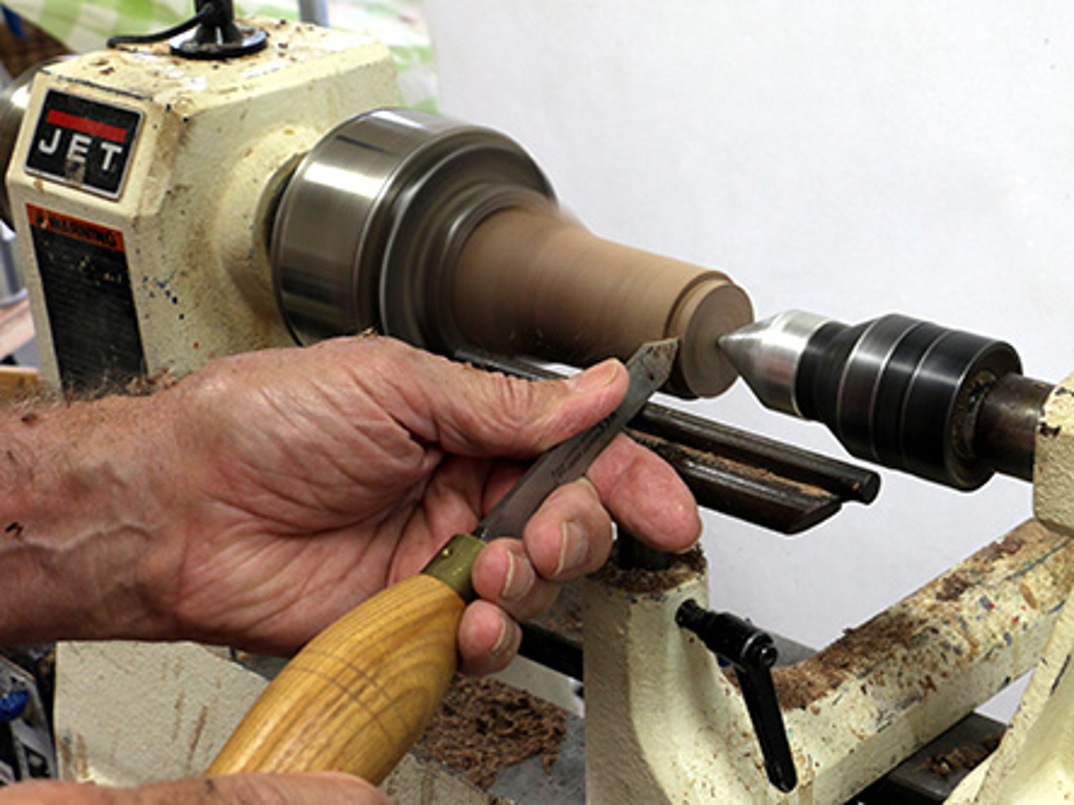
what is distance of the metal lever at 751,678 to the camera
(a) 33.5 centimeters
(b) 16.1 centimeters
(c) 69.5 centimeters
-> (c) 69.5 centimeters
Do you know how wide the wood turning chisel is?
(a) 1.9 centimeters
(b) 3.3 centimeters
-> (b) 3.3 centimeters
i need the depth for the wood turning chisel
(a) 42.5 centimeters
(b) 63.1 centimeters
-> (b) 63.1 centimeters
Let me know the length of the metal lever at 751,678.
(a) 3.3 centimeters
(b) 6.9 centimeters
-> (b) 6.9 centimeters
